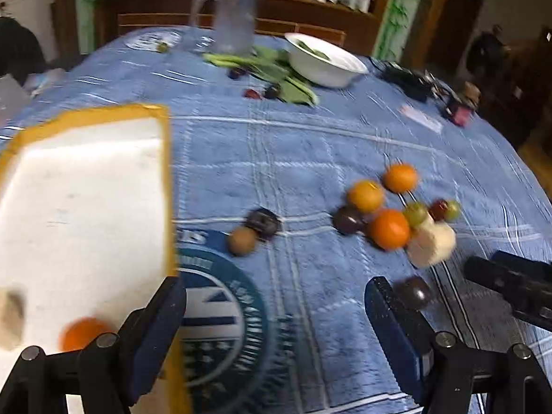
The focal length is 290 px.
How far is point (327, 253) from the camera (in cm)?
22.4
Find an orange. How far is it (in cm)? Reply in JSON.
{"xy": [388, 230], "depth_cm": 22.1}
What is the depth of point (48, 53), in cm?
103.5
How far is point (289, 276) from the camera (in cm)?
20.5
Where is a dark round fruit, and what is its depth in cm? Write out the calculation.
Position in the image: (349, 222)
Edge pixels: (337, 209), (358, 231)
Size in pixels = √((358 - 337)² + (231 - 209)²) = 30 px
Physical size ≈ 2.5 cm
Distance = focal length · physical size / size in pixels = 290 · 2.5 / 30 = 24.2 cm
